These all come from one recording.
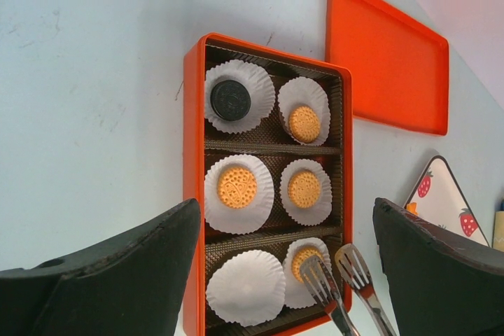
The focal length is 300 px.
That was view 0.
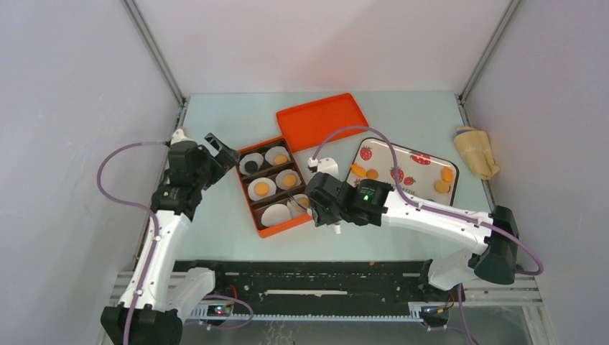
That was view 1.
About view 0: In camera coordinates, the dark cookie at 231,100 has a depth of 34 cm.
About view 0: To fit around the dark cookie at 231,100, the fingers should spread 5 cm.
